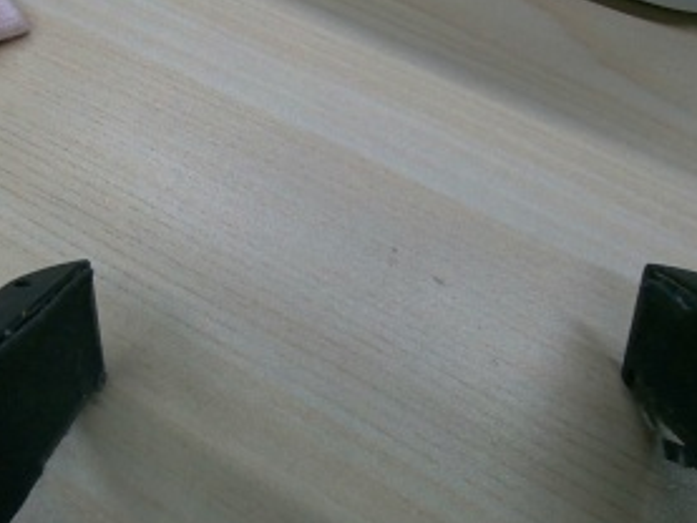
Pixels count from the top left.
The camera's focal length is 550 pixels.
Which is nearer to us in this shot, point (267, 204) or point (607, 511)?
Should be point (607, 511).

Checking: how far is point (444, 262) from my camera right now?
That's 11.0cm.

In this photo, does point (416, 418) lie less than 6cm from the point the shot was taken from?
No

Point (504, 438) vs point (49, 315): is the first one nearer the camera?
No

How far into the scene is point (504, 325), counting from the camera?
10.5cm.

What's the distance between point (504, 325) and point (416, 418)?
About 2.5cm apart.

